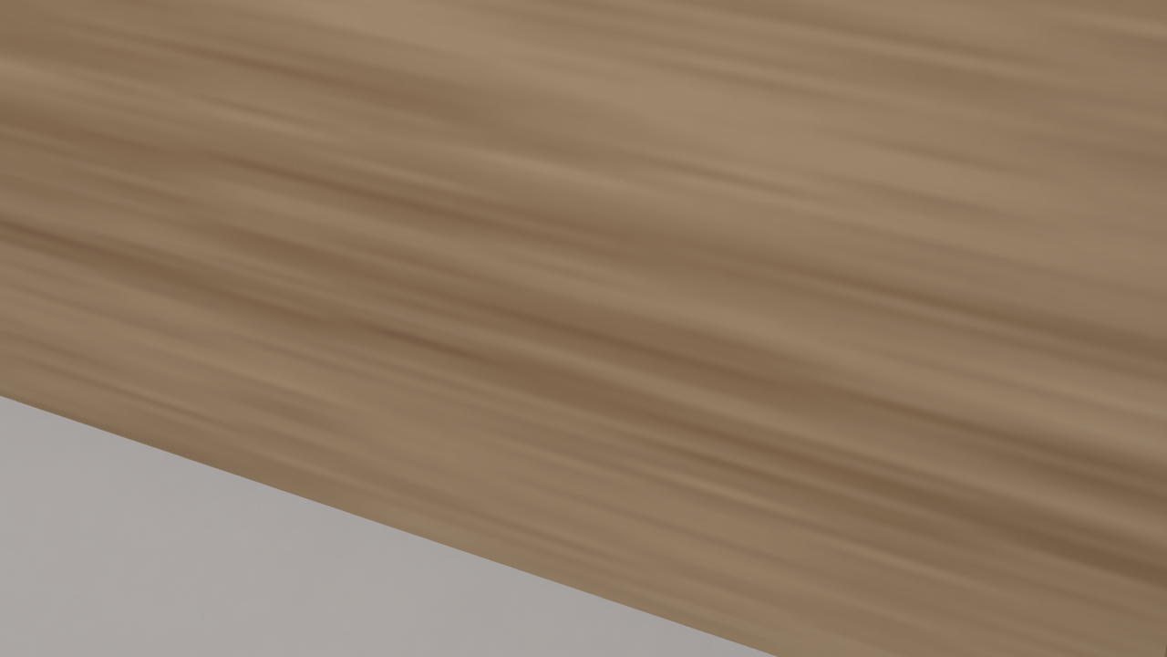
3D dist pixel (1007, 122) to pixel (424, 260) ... 0.11 meters.
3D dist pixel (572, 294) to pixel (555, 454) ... 0.04 meters.
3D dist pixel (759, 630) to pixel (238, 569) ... 0.10 meters.
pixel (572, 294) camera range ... 0.32 meters.
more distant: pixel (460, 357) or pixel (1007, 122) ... Pixel (460, 357).
